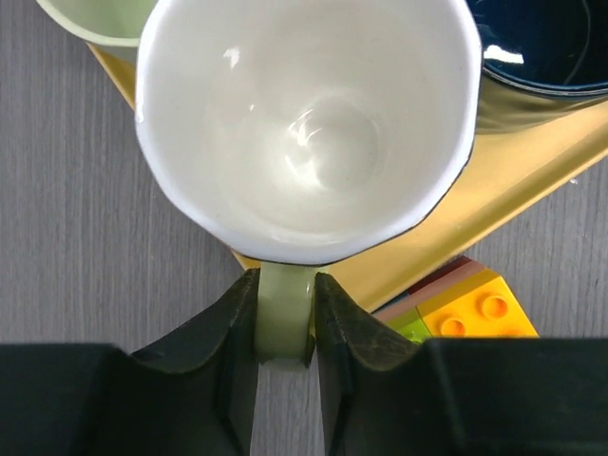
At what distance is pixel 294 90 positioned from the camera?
5.12 inches

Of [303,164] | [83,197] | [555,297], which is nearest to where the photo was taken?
[303,164]

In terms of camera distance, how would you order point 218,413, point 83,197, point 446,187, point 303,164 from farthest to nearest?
point 83,197 → point 303,164 → point 446,187 → point 218,413

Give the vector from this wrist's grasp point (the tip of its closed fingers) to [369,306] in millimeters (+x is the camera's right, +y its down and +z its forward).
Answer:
(37, 19, 49)

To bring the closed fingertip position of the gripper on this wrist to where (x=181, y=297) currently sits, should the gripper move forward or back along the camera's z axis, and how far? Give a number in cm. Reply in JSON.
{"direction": "forward", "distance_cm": 7.7}

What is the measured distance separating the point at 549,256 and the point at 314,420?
0.471 ft

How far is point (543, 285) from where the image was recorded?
0.196 metres

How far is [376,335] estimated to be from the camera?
0.283 ft

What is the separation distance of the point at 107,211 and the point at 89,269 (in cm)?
3.6

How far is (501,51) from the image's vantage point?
18.8 centimetres

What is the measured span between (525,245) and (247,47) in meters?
0.158

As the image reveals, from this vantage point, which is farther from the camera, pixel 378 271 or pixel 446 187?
pixel 378 271

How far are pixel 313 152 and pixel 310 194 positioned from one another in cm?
1.4

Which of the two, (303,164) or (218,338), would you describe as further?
(303,164)

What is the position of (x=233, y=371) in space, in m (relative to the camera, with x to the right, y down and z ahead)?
(-0.015, 0.030, 0.085)

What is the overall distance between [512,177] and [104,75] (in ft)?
0.722

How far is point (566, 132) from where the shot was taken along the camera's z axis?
0.188m

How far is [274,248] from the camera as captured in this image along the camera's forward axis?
3.76 inches

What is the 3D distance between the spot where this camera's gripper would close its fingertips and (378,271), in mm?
70

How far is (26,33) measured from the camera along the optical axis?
232 millimetres

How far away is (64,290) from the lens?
0.237m

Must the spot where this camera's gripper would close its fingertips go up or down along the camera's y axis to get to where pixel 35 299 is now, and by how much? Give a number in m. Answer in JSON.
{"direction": "down", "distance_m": 0.024}

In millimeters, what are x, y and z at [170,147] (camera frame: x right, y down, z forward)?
(-32, -19, 99)

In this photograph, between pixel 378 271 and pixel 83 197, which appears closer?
pixel 378 271

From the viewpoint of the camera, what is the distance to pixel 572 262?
0.636 ft

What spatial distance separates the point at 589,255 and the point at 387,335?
157 millimetres

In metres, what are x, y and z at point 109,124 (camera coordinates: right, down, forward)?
(-0.109, -0.058, 0.227)
